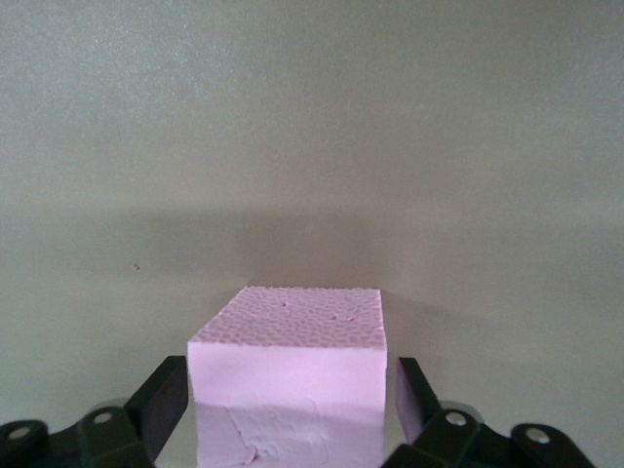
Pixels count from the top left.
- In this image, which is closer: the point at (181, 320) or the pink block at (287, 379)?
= pink block at (287, 379)
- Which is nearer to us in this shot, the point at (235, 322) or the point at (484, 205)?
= point at (235, 322)
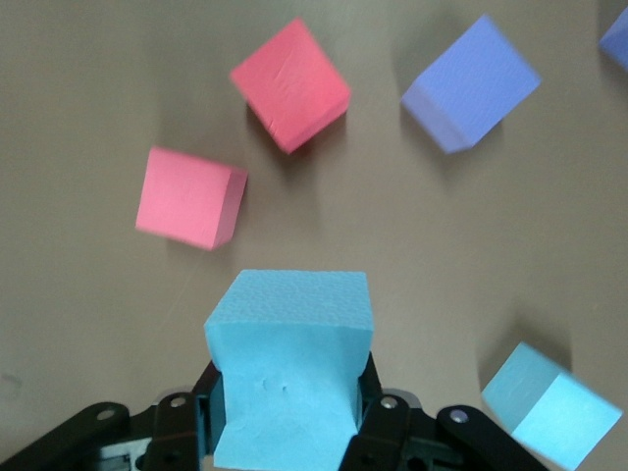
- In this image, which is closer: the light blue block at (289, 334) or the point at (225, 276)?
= light blue block at (289, 334)
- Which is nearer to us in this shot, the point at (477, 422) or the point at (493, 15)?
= point at (477, 422)
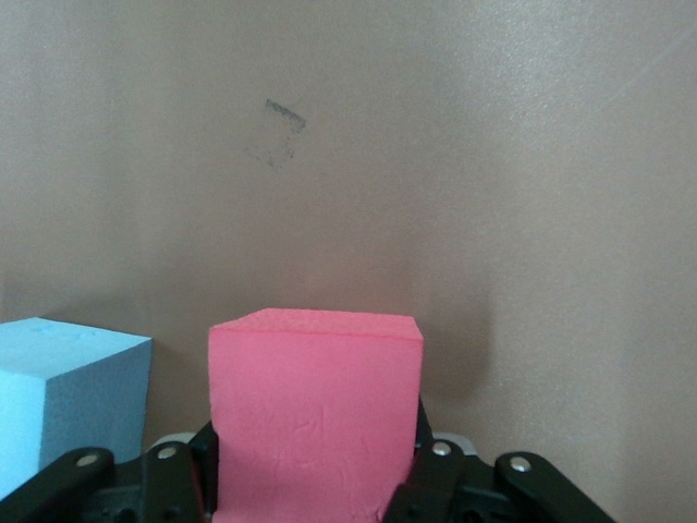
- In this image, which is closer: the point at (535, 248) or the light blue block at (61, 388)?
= light blue block at (61, 388)
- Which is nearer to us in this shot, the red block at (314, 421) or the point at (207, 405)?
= red block at (314, 421)
